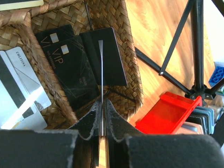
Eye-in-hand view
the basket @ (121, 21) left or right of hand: Right
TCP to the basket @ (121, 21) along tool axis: 0.076 metres
